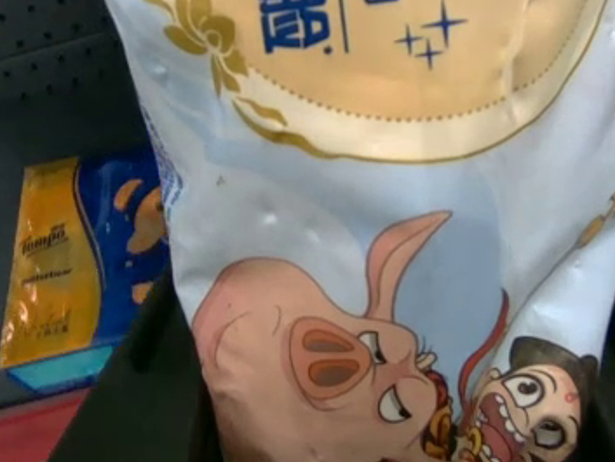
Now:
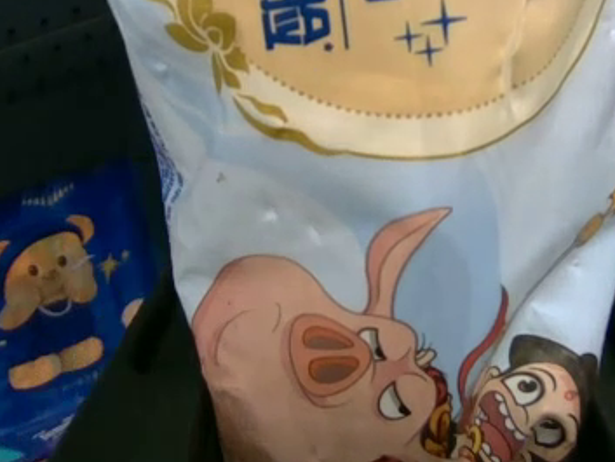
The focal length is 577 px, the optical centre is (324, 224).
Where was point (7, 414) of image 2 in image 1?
[127, 321]
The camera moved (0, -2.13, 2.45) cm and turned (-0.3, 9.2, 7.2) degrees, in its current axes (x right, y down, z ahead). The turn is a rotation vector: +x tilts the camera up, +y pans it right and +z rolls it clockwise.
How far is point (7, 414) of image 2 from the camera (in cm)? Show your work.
Same point in image 1: (127, 321)
Lens distortion: small
Without the rotation = (127, 321) rotated by (0.3, -9.2, -7.2) degrees = (32, 356)
Parallax in y = 356 - 414 = -58 px
Pixels from centre = 356 - 224 = 132 px
Depth = (focal length * move down - pixels from centre * move ahead) / parallax = (577 * (-2.13) - 132 * 2.45) / (-58) = (-1229.01 - 323.4) / (-58) = -1552.41 / (-58) = 26.8 cm
